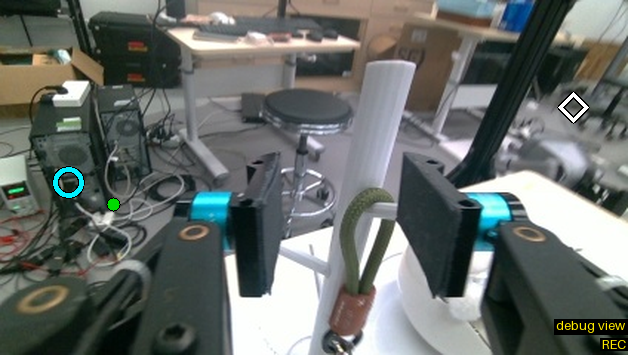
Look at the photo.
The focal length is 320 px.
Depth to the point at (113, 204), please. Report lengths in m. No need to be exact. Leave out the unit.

1.3

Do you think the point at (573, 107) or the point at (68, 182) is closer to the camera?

point at (68, 182)

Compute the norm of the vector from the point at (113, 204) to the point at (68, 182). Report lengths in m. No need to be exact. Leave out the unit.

0.2

